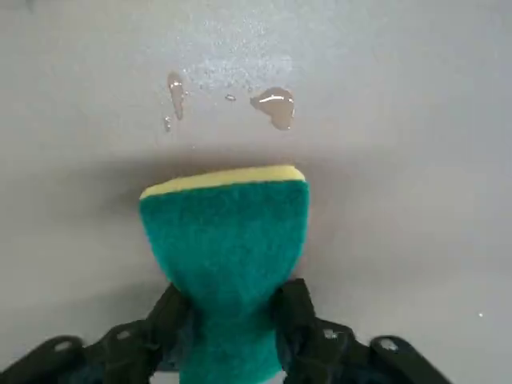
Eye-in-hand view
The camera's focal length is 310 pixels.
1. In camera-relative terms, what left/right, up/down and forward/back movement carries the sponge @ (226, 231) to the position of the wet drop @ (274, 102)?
2.0 centimetres to the right; 5.8 centimetres up; 2.3 centimetres forward
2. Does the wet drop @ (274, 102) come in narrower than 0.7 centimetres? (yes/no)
no
